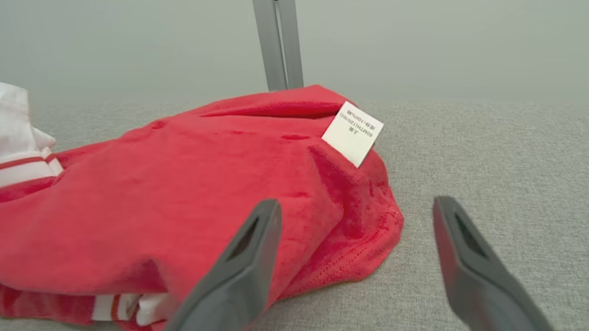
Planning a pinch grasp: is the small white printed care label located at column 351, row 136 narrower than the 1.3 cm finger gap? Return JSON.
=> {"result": false}
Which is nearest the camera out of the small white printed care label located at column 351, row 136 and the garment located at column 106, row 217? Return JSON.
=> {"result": "garment"}
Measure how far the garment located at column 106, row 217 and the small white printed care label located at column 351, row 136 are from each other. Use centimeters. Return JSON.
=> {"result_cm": 12.5}
